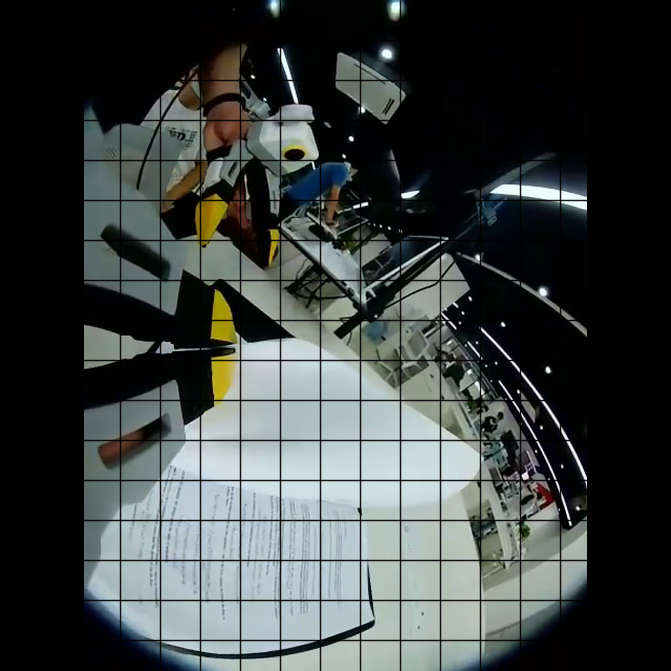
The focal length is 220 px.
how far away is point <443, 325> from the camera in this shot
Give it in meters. Maybe 5.06 meters.
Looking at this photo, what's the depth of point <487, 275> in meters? 3.57 meters from the camera.
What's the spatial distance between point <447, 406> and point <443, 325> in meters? Best guess: 3.43 meters.
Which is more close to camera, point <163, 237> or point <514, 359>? I'd say point <163, 237>.
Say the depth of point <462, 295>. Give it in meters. 4.33 meters, roughly.
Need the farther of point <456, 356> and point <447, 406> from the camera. Point <456, 356> is deeper.
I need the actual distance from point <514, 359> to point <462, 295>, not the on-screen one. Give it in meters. Around 2.00 meters.
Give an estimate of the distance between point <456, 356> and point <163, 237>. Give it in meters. Approximately 5.73 meters.
